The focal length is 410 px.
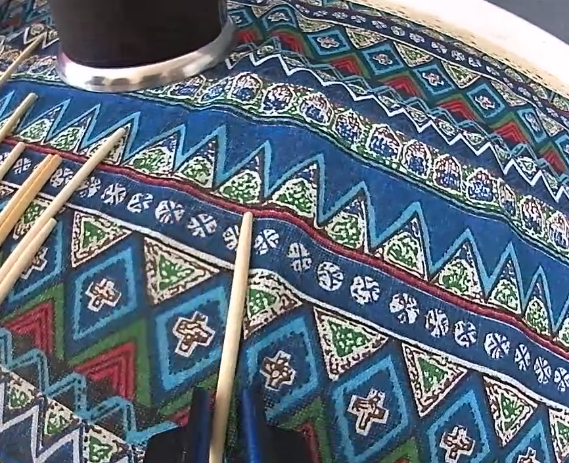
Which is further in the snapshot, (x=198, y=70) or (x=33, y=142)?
(x=198, y=70)

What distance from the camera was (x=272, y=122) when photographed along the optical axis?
7.66 inches

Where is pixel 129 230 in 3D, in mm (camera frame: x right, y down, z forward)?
(-62, -2, 154)

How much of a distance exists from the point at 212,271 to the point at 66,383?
2.67 inches

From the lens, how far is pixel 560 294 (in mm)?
163

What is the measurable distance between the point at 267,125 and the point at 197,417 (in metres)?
0.141

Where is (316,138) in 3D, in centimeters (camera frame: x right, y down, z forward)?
(1.6, -4.5, 19.3)

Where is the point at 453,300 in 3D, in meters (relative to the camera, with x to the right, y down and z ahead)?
(0.069, 0.025, 0.153)

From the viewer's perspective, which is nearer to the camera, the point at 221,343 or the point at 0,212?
the point at 221,343

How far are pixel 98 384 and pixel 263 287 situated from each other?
6.9 cm

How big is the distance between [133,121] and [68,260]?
0.083 m

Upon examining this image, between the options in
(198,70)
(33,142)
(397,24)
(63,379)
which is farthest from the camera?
(397,24)

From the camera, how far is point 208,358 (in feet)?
0.429

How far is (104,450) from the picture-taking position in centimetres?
10.8

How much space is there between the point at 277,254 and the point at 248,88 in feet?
0.325

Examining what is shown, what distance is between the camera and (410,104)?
221 mm

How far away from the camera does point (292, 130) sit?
194 mm

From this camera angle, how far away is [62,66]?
0.214m

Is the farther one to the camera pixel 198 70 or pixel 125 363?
pixel 198 70

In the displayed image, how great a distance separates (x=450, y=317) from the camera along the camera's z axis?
14.9 cm

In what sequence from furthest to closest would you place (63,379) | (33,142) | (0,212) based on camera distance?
(33,142), (0,212), (63,379)

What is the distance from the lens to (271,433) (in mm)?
90

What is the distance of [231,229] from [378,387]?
82 mm
